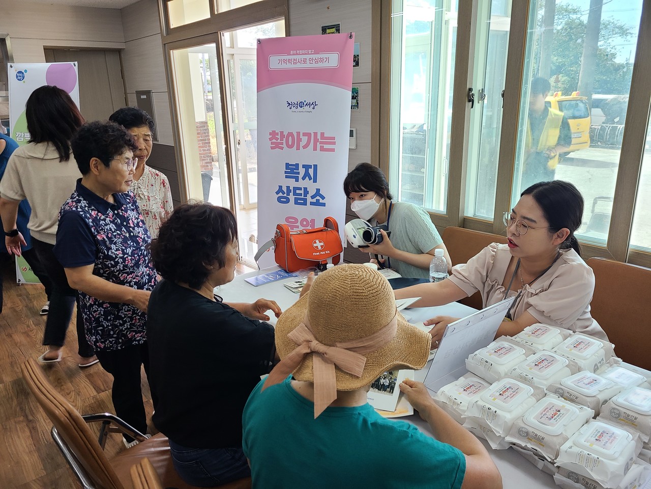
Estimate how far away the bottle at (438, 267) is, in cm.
186.2
